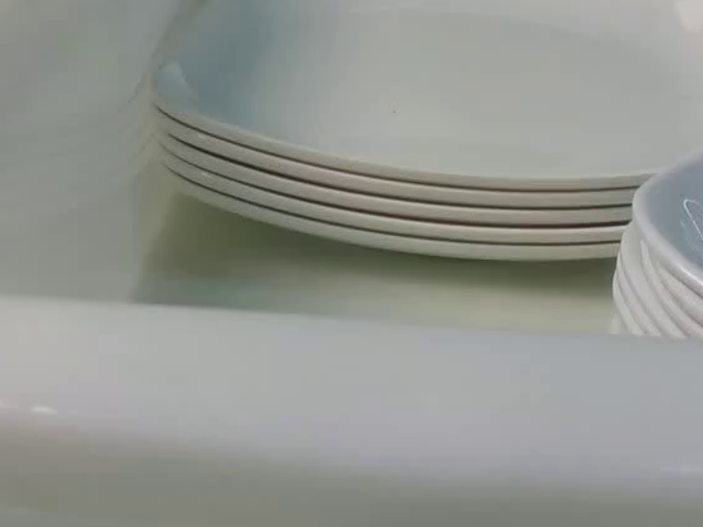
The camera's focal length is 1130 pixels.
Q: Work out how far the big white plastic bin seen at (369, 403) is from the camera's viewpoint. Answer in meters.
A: around 0.141 m
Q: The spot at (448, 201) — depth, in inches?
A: around 15.6 in
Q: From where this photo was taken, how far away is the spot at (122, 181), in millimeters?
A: around 406 mm
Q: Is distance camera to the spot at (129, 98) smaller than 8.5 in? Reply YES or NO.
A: NO
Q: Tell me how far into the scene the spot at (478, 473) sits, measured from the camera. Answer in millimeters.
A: around 133 mm
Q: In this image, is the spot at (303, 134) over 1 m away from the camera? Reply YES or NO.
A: NO
